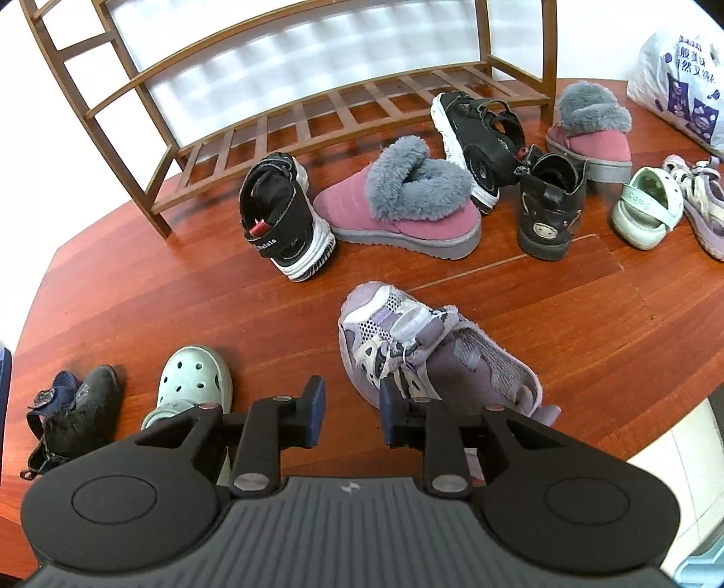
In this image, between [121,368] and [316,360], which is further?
[121,368]

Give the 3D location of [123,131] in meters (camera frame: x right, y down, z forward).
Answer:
(-0.476, -0.355, 0.512)

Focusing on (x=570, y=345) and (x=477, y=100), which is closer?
(x=570, y=345)

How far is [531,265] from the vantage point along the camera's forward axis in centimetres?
30.6

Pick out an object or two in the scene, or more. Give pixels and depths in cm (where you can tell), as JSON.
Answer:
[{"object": "wooden shoe rack", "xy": [316, 112], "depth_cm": 59.9}, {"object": "dark shoe", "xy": [86, 407], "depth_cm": 27.2}, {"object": "small blue shoe", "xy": [54, 391]}, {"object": "lilac sneaker", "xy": [425, 348], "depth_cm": 19.0}]

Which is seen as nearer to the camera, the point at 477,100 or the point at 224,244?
the point at 477,100

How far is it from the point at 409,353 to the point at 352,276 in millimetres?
168

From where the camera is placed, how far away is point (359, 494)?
53mm

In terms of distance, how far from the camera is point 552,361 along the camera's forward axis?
24.8 cm

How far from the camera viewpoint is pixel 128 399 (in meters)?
0.32

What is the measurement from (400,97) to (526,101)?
0.883 ft

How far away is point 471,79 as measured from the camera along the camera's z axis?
1.781 feet

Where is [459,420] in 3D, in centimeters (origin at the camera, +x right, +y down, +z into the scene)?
(3.0, 3.3, 8.7)

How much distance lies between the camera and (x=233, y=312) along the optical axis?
1.169ft

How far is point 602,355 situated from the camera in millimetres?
236

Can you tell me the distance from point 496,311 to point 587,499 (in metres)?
0.26

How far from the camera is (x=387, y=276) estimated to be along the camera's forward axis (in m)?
0.34

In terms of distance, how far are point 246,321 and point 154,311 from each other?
0.16 meters
